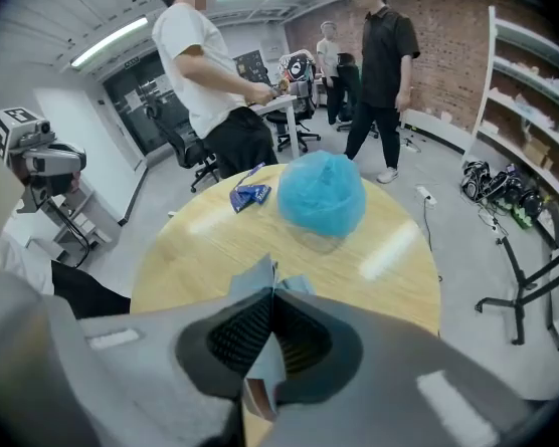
From where the picture was taken, the spot at (251, 229) is about 30 cm away.
The spot at (374, 140) has a depth from the camera of 185 cm.
The camera is separated from the spot at (168, 113) by 278 cm.
